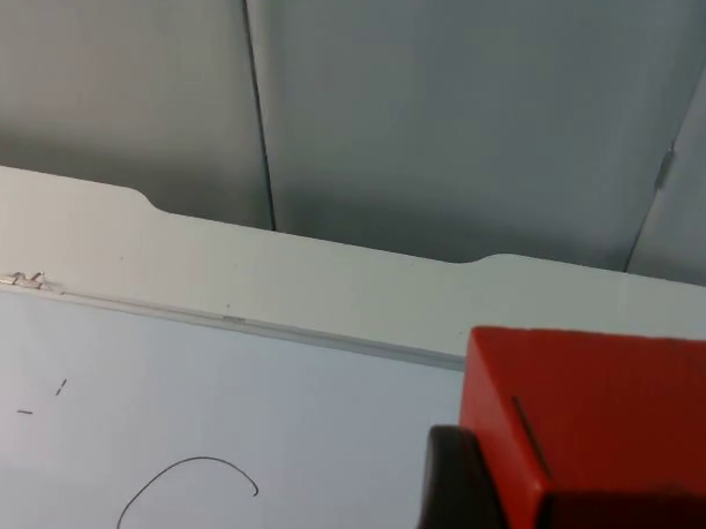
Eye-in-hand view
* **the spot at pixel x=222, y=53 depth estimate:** 70.9 cm
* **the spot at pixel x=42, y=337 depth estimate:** 64.8 cm
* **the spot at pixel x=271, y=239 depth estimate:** 76.5 cm
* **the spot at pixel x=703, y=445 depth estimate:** 8.8 cm
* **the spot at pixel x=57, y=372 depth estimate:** 61.8 cm
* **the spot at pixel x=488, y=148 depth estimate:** 70.1 cm
